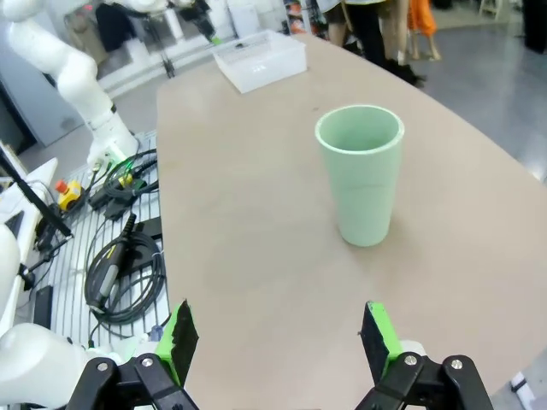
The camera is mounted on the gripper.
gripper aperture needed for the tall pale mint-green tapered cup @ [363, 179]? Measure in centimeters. roughly 7.4cm
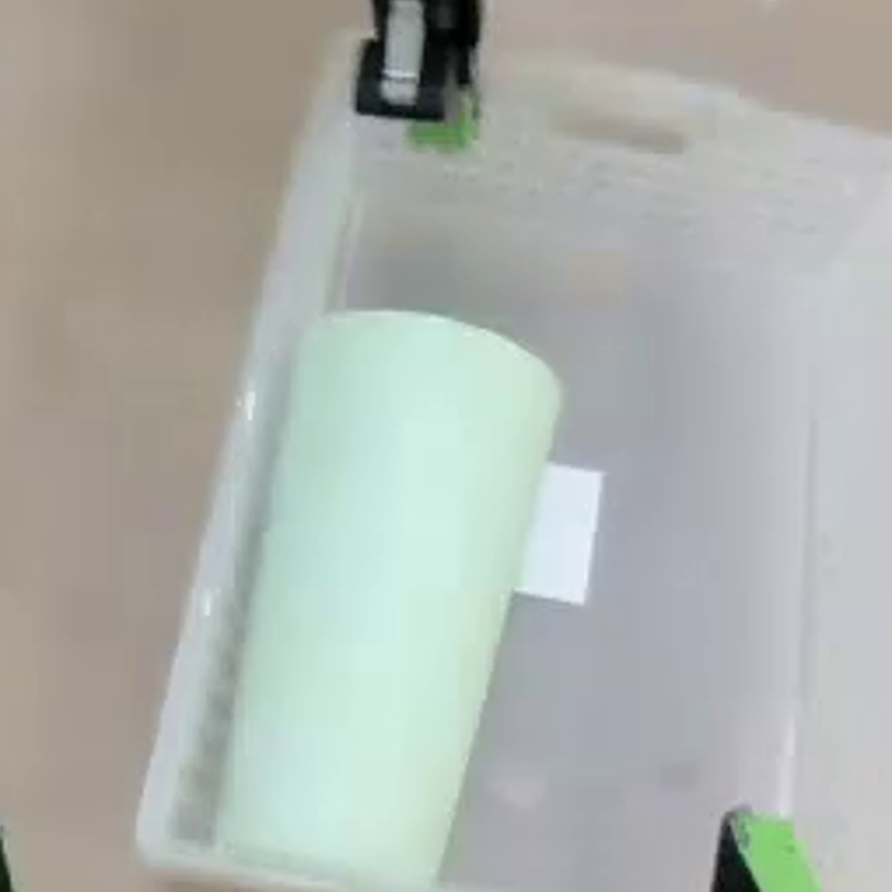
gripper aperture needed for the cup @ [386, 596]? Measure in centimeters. roughly 7.2cm
